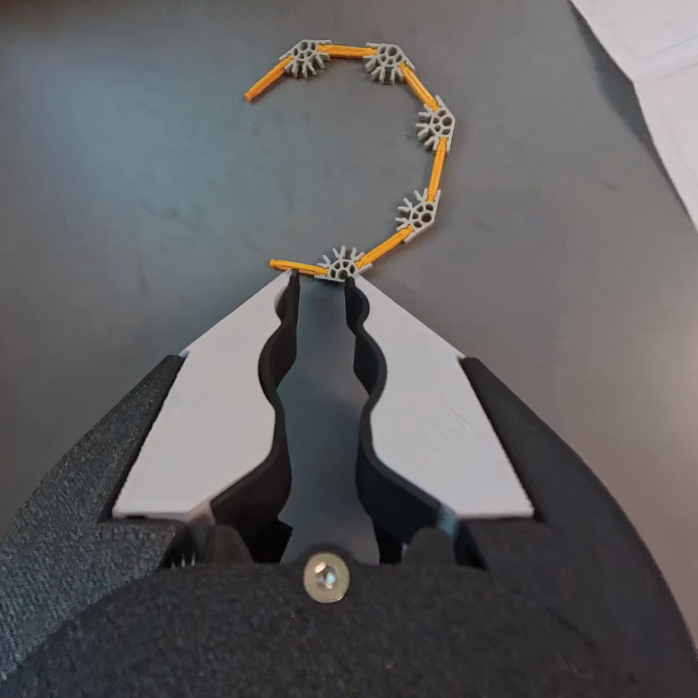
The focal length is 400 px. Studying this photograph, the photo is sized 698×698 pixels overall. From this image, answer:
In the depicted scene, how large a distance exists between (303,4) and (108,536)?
0.692 feet

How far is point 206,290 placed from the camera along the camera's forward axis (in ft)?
0.57

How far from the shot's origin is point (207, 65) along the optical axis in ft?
0.57

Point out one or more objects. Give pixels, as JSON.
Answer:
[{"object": "rod-and-connector chain", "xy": [438, 171]}]

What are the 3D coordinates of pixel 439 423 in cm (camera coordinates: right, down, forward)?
(1.7, 1.4, 8.1)

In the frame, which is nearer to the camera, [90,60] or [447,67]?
[447,67]

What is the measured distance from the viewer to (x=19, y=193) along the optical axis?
19.3cm

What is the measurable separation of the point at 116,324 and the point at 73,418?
49 mm

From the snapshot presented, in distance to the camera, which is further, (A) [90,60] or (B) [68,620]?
(A) [90,60]

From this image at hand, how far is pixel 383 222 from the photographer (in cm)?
16.0

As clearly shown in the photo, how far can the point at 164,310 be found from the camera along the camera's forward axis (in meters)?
0.18

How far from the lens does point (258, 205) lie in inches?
6.68

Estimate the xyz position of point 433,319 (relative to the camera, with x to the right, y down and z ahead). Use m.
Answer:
(0.032, -0.012, 0.156)

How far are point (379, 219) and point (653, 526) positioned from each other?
0.14 metres

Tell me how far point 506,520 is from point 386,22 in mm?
189

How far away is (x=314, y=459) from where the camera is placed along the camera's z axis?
0.538 feet

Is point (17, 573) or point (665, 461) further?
point (665, 461)

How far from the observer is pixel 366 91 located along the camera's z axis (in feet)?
0.53
